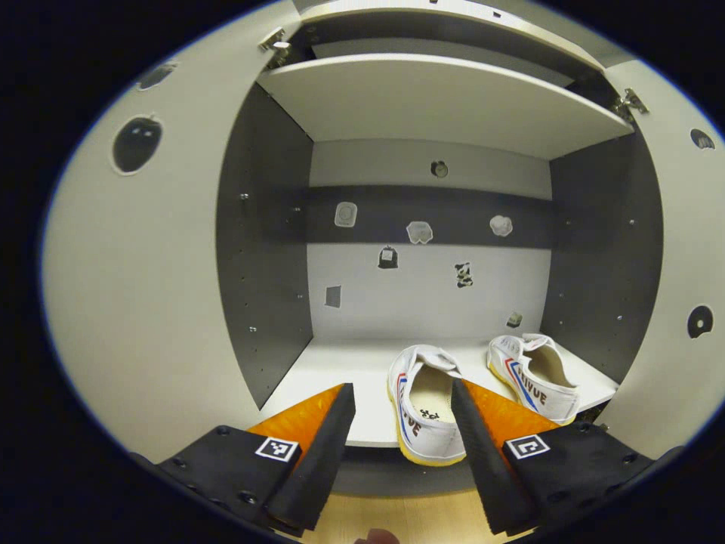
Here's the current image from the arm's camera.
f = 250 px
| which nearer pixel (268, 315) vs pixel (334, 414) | pixel (334, 414) |
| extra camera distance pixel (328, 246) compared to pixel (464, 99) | 22cm |
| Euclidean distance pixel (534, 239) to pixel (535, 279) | 10cm |
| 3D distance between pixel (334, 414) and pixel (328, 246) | 37cm |
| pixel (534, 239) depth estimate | 39cm |
